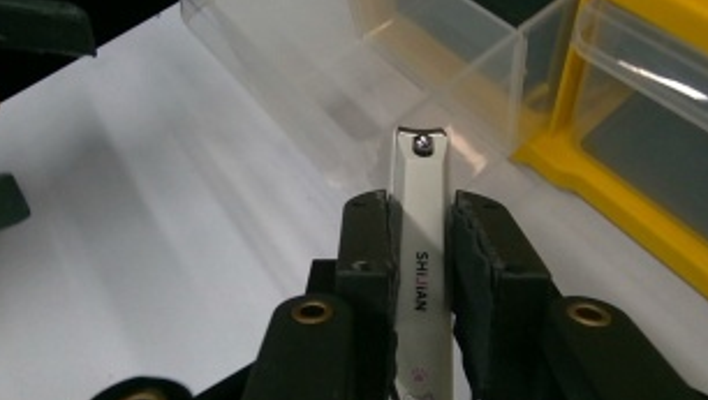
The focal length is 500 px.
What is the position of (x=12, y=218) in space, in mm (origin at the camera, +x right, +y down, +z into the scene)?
(-116, 6, 173)

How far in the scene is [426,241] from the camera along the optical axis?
0.09 meters

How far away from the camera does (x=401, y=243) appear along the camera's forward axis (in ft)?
0.30

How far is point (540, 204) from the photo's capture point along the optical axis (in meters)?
0.24

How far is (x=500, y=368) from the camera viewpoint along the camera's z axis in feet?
0.24

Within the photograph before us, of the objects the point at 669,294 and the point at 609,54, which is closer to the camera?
the point at 609,54

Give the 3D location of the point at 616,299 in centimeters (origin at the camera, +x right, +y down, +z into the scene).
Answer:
(11.4, 4.3, 21.5)

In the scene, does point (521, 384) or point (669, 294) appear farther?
point (669, 294)

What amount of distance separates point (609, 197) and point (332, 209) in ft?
0.43

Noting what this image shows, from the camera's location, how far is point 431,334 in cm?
8.5

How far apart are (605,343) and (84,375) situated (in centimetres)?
25.3

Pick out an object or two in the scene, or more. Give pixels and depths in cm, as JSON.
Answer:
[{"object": "silver nail clipper", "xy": [417, 287], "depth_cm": 8.9}]

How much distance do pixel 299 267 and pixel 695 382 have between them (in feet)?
0.58

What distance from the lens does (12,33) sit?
0.23 m

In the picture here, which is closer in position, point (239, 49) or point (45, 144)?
point (239, 49)

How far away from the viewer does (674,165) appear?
18.6 centimetres

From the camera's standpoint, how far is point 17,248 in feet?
0.95

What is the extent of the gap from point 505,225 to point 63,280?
0.26m
